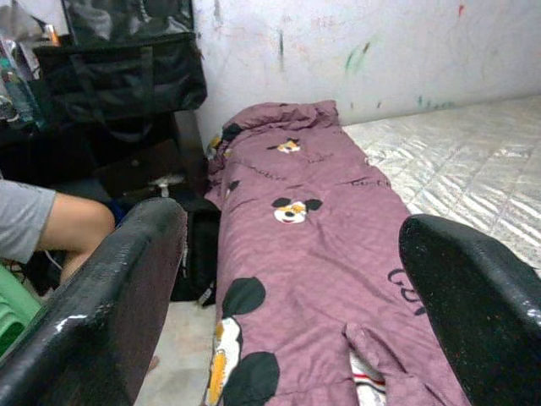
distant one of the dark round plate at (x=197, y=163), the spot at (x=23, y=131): Dark round plate not found.
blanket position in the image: (x=314, y=246)
